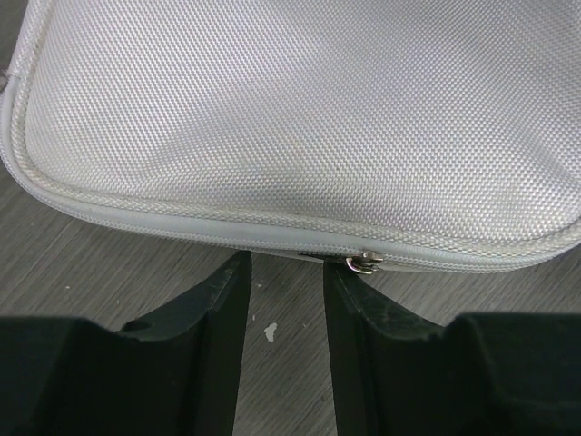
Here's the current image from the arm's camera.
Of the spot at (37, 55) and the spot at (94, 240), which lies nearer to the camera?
spot at (37, 55)
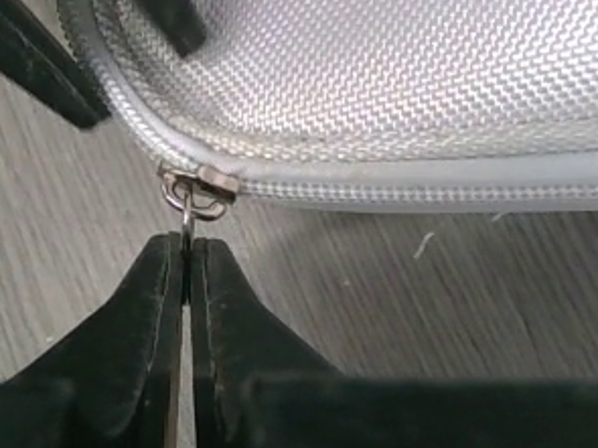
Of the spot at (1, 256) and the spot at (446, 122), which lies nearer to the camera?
spot at (446, 122)
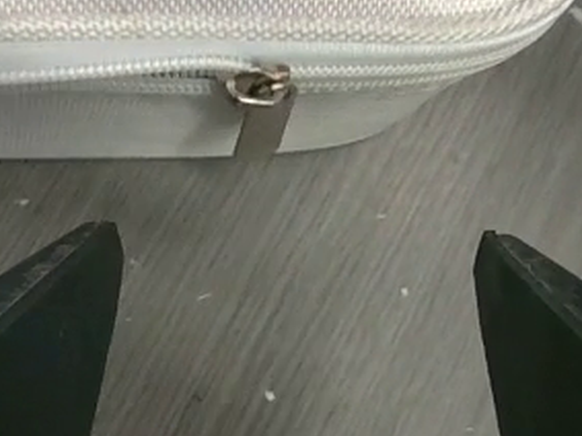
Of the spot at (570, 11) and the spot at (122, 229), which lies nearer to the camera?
spot at (122, 229)
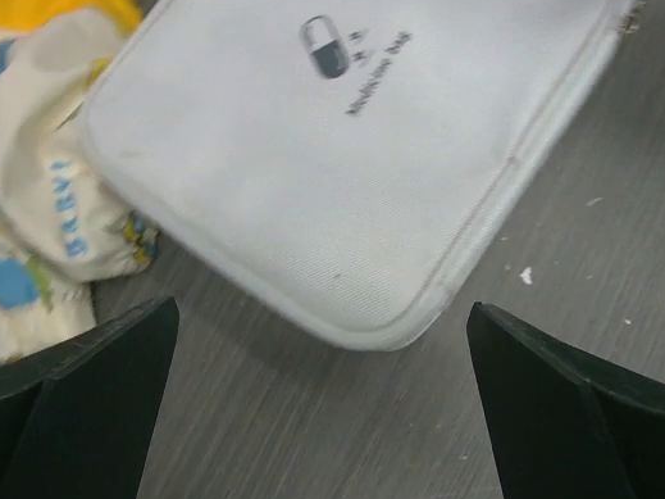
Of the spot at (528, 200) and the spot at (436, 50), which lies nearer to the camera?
spot at (436, 50)
